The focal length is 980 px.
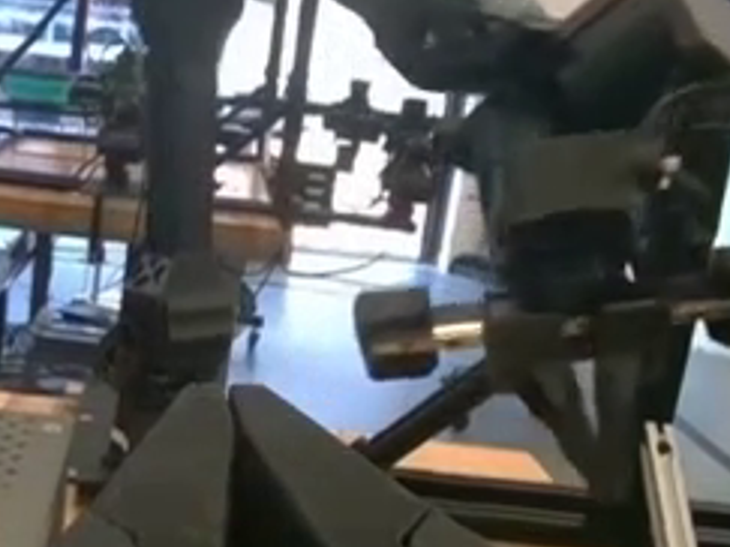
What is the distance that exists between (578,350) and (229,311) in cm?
33.0

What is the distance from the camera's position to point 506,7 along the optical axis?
49.7 cm

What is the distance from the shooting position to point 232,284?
716mm

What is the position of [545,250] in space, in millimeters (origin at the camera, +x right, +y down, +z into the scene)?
(72, -10, 435)

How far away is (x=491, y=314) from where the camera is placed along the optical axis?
43.9 centimetres

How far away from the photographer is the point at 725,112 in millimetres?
466

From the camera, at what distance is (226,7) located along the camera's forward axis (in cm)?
66.6

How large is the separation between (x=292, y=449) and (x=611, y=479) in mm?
357

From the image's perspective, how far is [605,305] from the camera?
0.432 meters

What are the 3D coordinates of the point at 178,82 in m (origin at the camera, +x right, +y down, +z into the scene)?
(-0.130, -0.133, 0.665)

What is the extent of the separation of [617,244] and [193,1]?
1.163ft

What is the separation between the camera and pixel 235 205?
2.028 metres

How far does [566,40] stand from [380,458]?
0.382 meters

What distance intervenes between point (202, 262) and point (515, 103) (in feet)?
0.946

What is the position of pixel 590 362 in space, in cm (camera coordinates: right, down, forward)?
(8.9, 3.6, 43.1)

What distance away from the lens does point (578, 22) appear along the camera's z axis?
47.7 cm

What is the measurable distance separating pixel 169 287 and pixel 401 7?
26.5cm

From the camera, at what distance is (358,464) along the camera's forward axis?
86 millimetres
